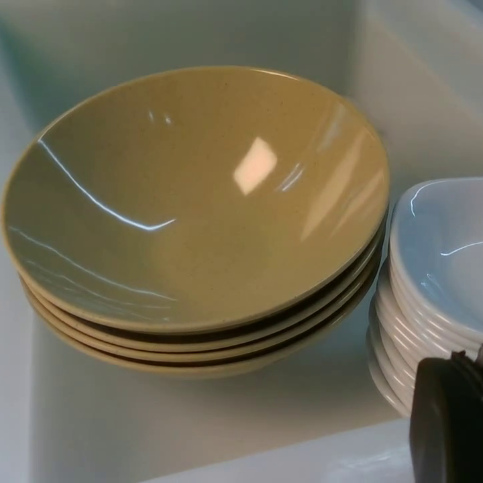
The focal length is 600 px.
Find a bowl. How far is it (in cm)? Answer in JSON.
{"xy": [197, 190], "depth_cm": 42.6}
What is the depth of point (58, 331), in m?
0.322
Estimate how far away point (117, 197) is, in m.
0.408
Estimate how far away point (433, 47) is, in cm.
50.0
